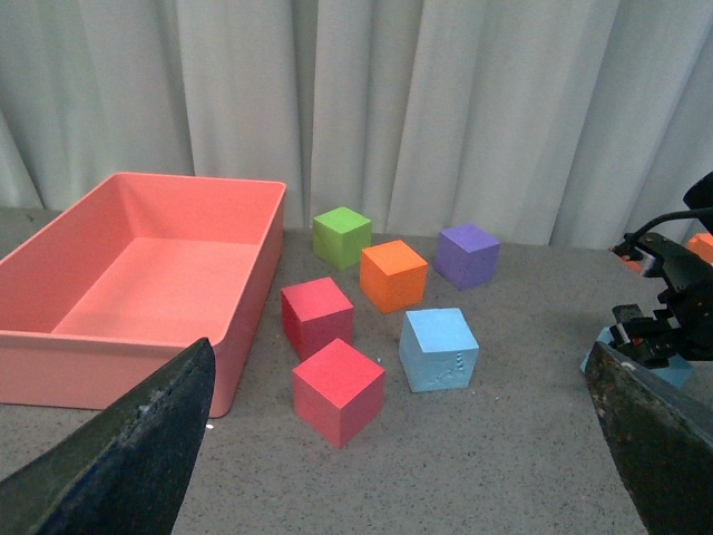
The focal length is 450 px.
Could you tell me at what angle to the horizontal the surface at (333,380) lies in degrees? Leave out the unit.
2
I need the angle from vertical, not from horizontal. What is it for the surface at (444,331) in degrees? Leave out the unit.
88
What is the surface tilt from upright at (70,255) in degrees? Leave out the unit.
1
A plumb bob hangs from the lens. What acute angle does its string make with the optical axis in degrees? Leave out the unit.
58
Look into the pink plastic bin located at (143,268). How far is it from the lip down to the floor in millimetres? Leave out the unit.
98
